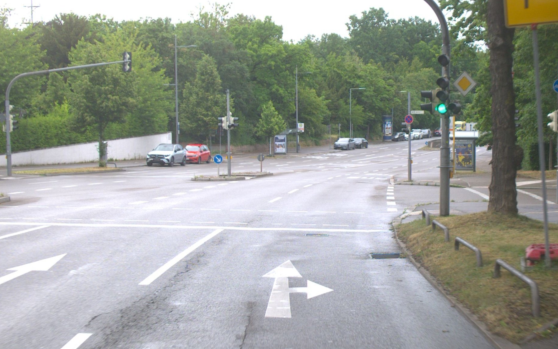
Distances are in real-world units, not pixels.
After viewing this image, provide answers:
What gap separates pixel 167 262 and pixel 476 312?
5279mm

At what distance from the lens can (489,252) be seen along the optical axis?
538 inches

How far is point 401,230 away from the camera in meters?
20.2

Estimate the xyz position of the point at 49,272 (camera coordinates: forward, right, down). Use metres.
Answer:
(12.78, -2.83, 1.19)

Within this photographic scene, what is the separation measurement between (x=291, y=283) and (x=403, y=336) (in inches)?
138

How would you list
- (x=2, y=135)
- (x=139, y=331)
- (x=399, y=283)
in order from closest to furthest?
(x=139, y=331) → (x=399, y=283) → (x=2, y=135)

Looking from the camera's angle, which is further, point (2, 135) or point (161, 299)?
point (2, 135)

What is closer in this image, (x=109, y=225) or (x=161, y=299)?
(x=161, y=299)

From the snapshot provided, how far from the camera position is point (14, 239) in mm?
16817

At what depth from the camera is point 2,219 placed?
21086mm

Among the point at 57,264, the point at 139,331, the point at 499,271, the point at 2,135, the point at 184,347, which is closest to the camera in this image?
the point at 184,347

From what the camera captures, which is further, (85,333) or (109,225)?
(109,225)

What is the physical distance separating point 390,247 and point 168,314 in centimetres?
730

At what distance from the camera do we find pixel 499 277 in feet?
35.9

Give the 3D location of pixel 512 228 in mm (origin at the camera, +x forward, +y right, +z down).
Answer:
(16343, 3677, 839)

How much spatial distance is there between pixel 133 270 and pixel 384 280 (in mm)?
3207

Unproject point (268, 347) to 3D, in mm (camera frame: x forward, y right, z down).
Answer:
(8287, -84, 1372)

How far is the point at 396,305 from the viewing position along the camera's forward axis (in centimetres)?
1063

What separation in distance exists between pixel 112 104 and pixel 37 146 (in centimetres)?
695

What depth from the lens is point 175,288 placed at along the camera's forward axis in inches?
458

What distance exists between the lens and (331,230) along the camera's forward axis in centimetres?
2017

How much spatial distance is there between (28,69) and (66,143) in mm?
8146

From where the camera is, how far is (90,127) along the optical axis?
6573 cm
